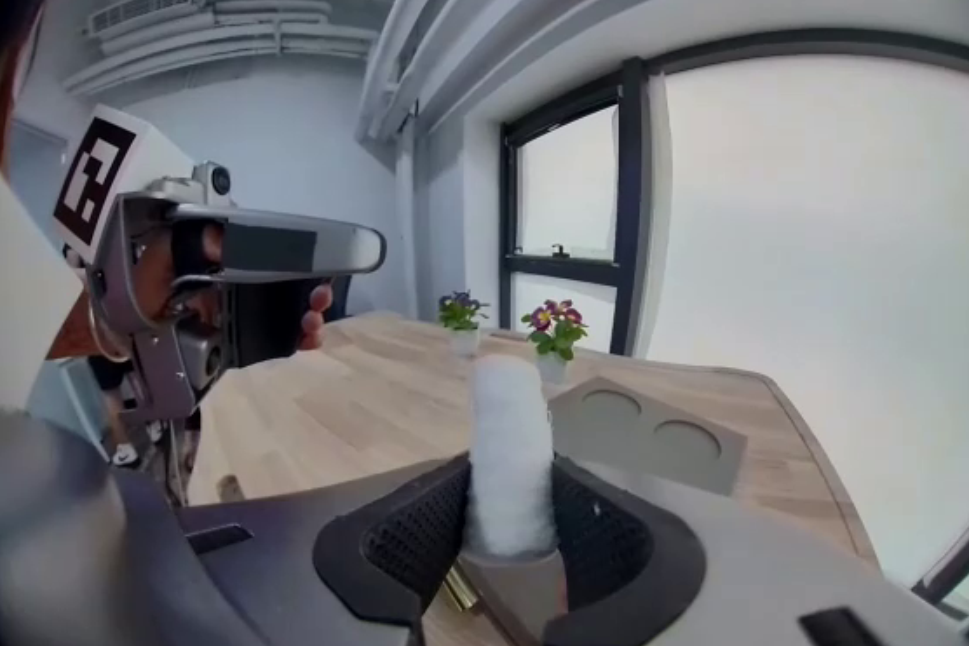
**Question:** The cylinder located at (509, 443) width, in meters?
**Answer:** Best guess: 0.034 m.

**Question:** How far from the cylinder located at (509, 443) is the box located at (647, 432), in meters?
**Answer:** 0.250 m

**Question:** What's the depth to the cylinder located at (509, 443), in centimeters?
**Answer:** Its depth is about 10.2 cm.

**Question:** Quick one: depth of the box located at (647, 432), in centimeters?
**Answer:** Around 27.8 cm.

